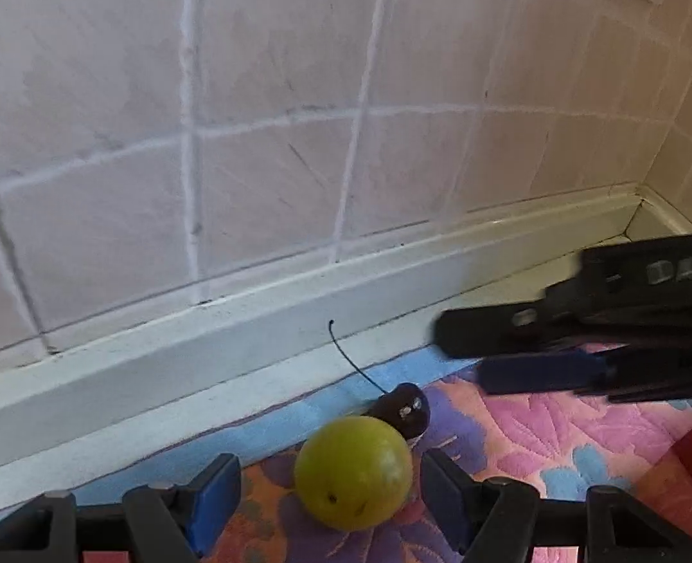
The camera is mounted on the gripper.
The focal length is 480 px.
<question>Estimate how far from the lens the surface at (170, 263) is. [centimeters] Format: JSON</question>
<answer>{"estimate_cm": 19.6}</answer>
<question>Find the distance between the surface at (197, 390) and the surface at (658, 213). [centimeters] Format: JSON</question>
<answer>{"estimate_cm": 46.1}</answer>
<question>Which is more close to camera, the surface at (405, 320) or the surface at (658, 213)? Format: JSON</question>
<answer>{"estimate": "surface at (405, 320)"}</answer>
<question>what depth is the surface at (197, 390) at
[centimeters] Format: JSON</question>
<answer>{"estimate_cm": 23.4}</answer>
